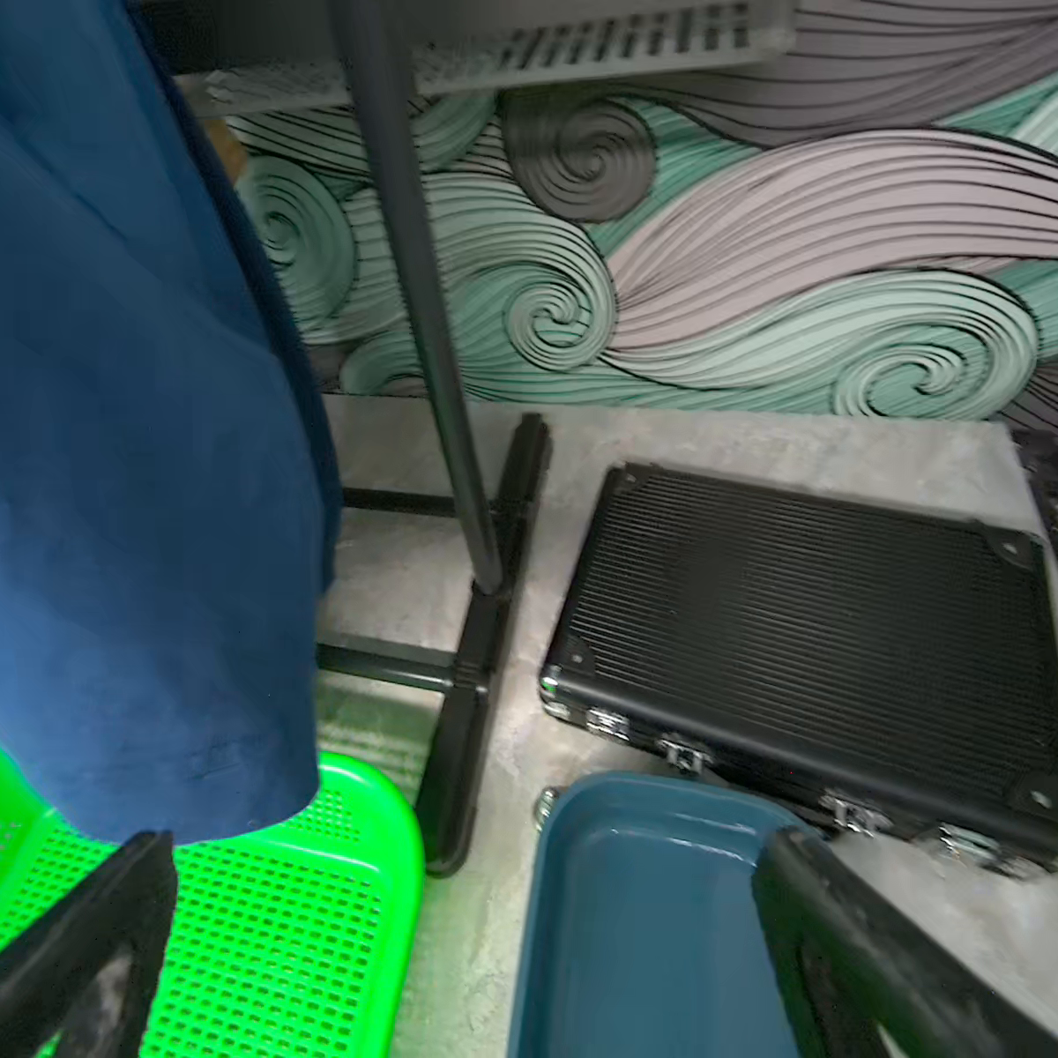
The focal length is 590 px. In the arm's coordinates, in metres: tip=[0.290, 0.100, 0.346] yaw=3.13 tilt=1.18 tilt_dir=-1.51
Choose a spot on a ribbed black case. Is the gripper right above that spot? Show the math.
Ribbed black case: at (822, 641)
Going straight down, the gripper lands at: (544, 1015)
Gap right in the image ≈ 0.195 m
Gap up in the image ≈ 0.177 m
Image right, in the arm's axes = (cos(yaw), sin(yaw)) = (cos(3.13), sin(3.13)) = (-1.000, 0.012)
Image up, in the arm's axes = (-sin(yaw), cos(yaw)) = (-0.012, -1.000)
Move = gap right × image right + gap up × image up = 0.195 × (-1.000, 0.012) + 0.177 × (-0.012, -1.000) = (-0.197, -0.175) m
New position = tip + move = (0.290, 0.100) + (-0.197, -0.175) = (0.093, -0.075) m
Length of the move = √((-0.197)² + (-0.175)²) = 0.264 m
Lined up (within 0.02 m)? 0.264 ≥ 0.02, so no
